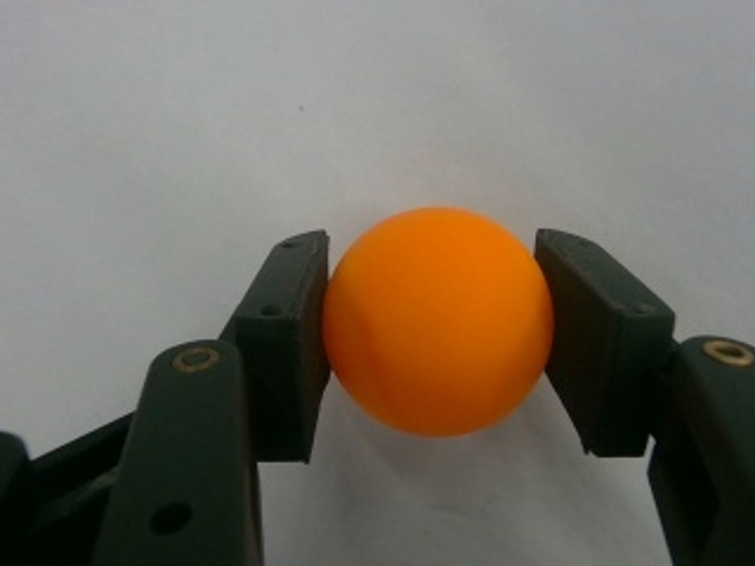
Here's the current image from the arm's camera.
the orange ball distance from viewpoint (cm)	8.5
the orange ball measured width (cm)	4.1
